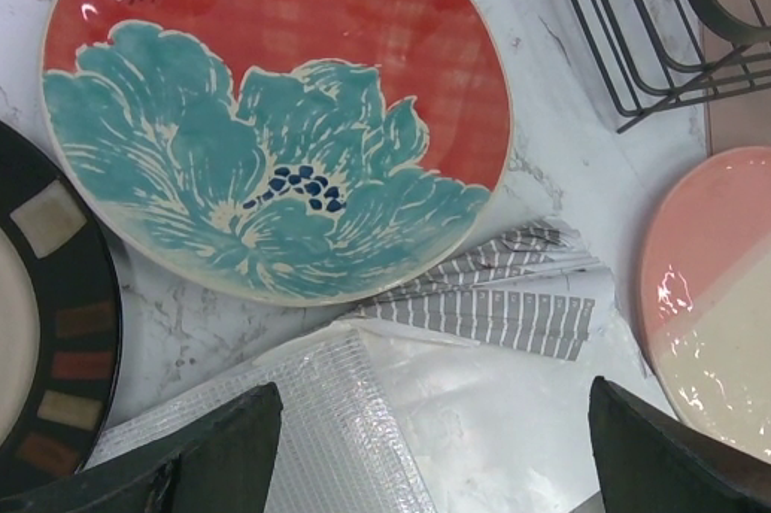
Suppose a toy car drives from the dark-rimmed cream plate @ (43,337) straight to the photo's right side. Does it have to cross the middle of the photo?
yes
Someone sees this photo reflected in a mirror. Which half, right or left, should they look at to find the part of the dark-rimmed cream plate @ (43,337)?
right
